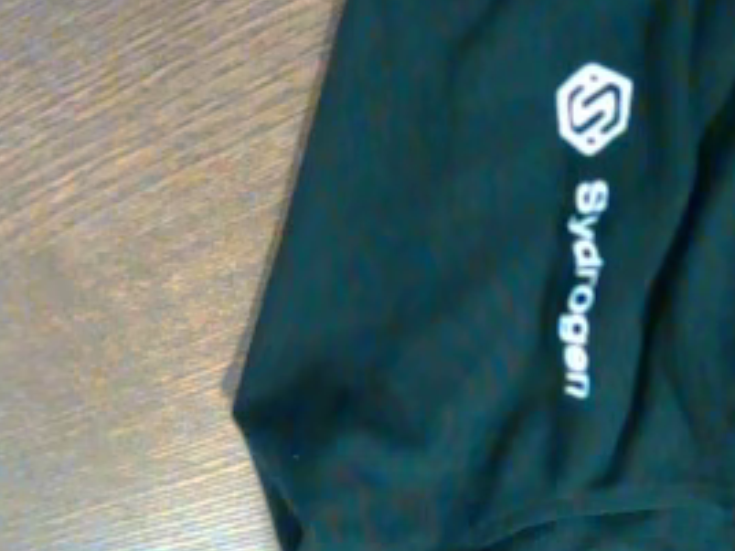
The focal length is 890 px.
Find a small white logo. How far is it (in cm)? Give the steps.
Position in the image: (596, 91)
Edge pixels: (562, 137), (623, 77)
Apparent span = sqrt((623 - 562)**2 + (137 - 77)**2) = 86 px
Physical span ~ 2.2 cm
Depth = focal length * physical span / apparent span = 890 * 2.2 / 86 = 22.8 cm
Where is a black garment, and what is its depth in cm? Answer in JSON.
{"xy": [676, 354], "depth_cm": 24.1}
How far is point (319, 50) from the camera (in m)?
0.277
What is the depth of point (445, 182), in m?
0.270
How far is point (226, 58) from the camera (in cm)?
28.6
